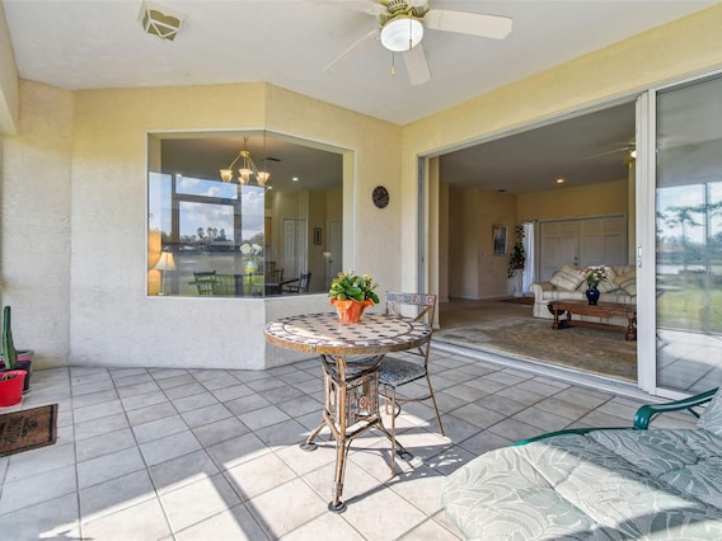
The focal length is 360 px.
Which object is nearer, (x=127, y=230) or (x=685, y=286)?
(x=685, y=286)

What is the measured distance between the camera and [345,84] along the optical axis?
146 inches

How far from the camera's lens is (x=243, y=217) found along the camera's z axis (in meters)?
3.89

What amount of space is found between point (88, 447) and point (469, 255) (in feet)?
29.2

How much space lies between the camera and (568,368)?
141 inches

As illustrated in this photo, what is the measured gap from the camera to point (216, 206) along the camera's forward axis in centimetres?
390

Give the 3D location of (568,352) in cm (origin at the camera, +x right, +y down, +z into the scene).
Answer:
(244, 96, 429)

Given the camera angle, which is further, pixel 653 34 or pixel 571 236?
pixel 571 236

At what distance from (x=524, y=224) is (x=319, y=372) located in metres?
8.94

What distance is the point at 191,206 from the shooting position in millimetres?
3860

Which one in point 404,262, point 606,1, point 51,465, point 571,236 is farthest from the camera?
point 571,236

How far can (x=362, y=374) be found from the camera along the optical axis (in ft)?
6.51

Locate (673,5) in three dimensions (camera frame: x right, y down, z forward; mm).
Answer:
(2220, -1894, 2637)

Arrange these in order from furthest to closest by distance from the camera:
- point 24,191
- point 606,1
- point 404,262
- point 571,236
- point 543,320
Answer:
point 571,236 → point 543,320 → point 404,262 → point 24,191 → point 606,1

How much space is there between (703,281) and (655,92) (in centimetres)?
152

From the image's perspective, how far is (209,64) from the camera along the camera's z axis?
3.28 meters

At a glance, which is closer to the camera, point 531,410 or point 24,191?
point 531,410

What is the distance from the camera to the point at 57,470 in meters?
1.88

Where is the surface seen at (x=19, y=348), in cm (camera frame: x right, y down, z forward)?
(-340, 78, 338)

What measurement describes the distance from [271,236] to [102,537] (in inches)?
120

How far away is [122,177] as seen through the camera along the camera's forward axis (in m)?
3.64

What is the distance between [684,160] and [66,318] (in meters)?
5.75

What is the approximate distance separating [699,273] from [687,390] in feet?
2.94
